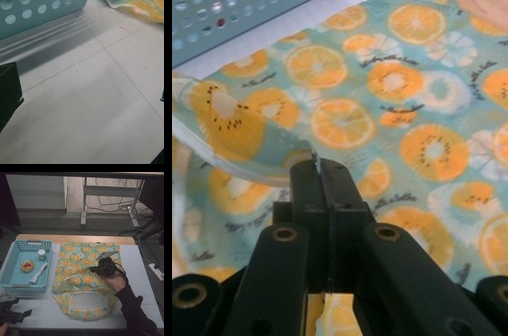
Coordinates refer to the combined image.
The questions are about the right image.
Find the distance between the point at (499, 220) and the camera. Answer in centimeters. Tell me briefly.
Looks like 21.0 cm.
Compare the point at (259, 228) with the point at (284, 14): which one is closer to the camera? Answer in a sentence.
It's the point at (259, 228).
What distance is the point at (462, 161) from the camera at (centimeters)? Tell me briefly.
Estimated at 23.0 cm.
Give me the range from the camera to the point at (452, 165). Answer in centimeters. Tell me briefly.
About 22.8 cm from the camera.
